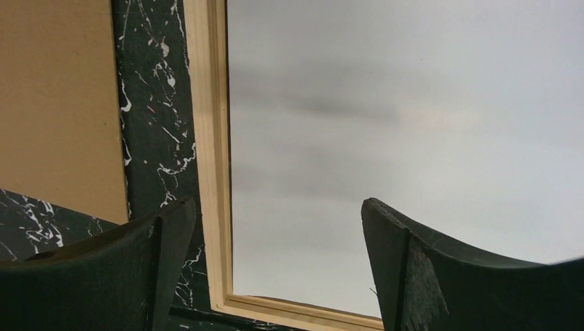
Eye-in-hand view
### Compare the depth of pixel column 517, row 133 and pixel column 468, row 285. Which is farther?
(1) pixel column 468, row 285
(2) pixel column 517, row 133
2

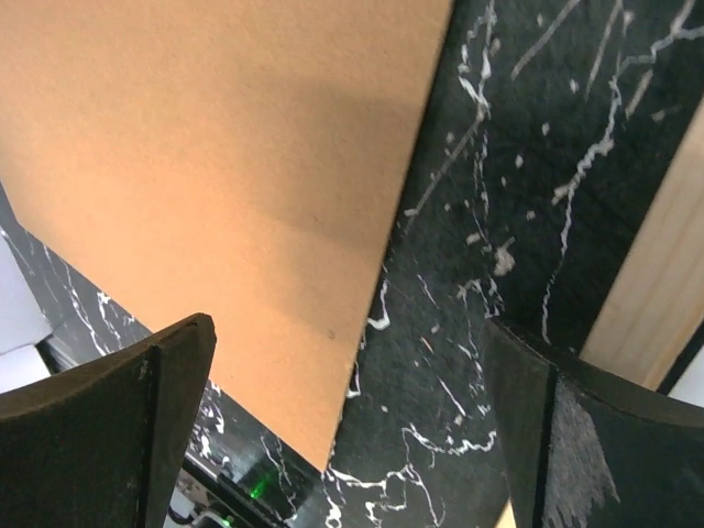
### Compare the depth of pixel column 666, row 468 and pixel column 446, row 164. Which is farther?
(1) pixel column 666, row 468
(2) pixel column 446, row 164
2

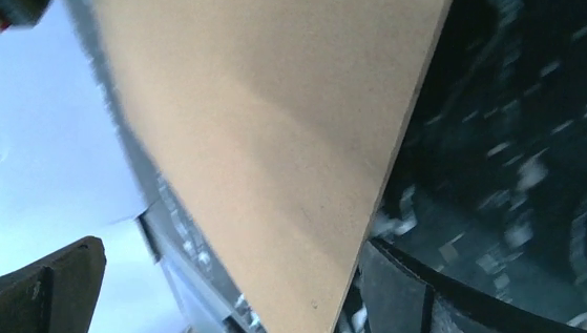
### Compare the depth of pixel column 362, row 126 and pixel column 367, row 223. Which is farther?
(1) pixel column 367, row 223
(2) pixel column 362, row 126
1

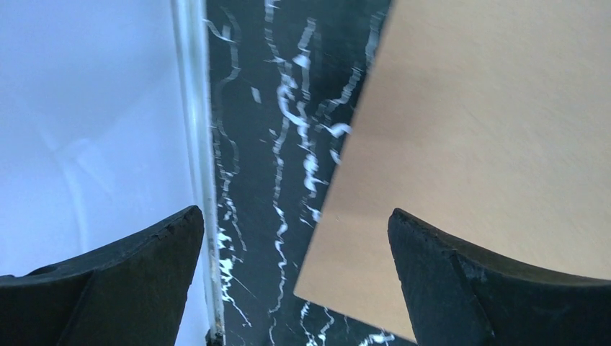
### Compare the depth of pixel column 217, row 296 and pixel column 457, row 167. Which is farther?
(1) pixel column 217, row 296
(2) pixel column 457, row 167
1

